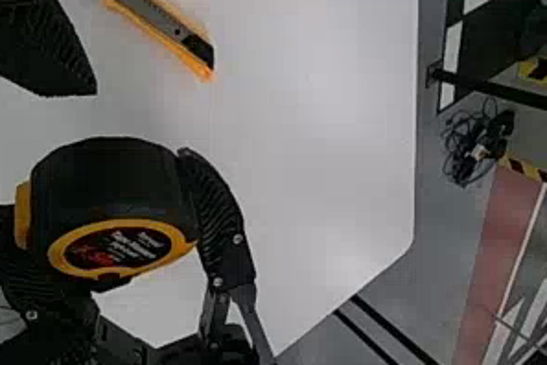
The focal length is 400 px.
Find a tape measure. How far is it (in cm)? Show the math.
Location: (105, 216)
Edges: (14, 241), (180, 186)
Apparent size = sqrt((180 - 14)^2 + (241 - 186)^2) = 175 px
True size: about 6.9 cm
Distance from the camera = focal length * true size / apparent size = 400 * 6.9 / 175 = 15.8 cm
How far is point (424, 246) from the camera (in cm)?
273.3
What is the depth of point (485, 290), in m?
3.921
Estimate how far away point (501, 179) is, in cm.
290.1
